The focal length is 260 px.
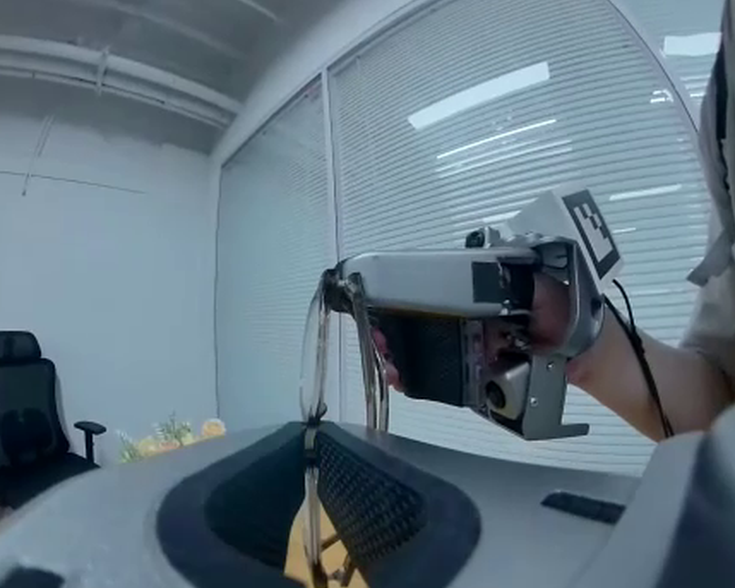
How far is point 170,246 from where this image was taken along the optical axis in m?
1.45

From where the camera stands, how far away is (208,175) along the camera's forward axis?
5.573 ft

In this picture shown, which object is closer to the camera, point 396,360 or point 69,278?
point 396,360

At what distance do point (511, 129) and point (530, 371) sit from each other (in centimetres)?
77.6

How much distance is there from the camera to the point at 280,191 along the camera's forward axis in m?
1.17

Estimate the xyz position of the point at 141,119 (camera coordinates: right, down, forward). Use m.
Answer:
(-1.660, -1.405, 1.277)

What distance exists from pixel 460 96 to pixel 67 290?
2.18 meters

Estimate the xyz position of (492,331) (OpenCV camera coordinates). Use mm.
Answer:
(76, 22, 154)

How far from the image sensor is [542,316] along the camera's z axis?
133mm

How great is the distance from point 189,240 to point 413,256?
1968 millimetres

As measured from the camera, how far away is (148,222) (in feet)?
4.39

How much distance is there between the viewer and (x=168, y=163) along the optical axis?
57.42 inches

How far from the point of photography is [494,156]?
66.7 cm

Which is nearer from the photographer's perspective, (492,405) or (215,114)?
(492,405)

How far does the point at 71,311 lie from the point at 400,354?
1924 millimetres

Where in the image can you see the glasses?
(338, 285)

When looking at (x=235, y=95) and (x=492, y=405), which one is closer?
(x=492, y=405)

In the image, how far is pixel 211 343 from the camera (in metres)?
1.60
